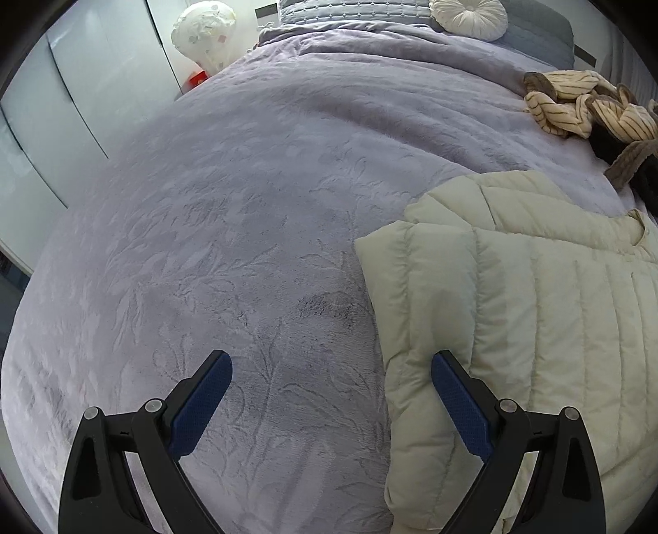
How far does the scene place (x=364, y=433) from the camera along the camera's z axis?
0.371ft

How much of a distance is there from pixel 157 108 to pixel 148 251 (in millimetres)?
1551

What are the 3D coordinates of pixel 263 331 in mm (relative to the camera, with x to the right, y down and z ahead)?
(-41, 31, 147)

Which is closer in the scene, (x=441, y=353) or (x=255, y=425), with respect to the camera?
(x=441, y=353)

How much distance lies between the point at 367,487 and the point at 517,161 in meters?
0.315

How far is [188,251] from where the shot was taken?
18.7 centimetres

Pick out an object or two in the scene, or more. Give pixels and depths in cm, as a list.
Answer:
- bedspread (247, 206): 20.4 cm
- jacket (535, 308): 9.8 cm

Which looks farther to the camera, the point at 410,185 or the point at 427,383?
the point at 410,185

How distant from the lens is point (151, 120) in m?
0.480

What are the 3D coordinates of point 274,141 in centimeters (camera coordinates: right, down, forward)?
(-6.7, -16.2, 26.0)

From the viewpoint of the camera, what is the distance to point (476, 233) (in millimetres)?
121

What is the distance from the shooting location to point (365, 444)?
0.360ft

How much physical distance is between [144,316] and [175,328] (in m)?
0.039

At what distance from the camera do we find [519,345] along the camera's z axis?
0.092 meters

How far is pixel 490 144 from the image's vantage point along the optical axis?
0.214 meters

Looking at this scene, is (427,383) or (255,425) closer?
(427,383)

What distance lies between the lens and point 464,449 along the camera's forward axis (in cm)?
8.0

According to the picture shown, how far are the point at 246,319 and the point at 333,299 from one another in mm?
56
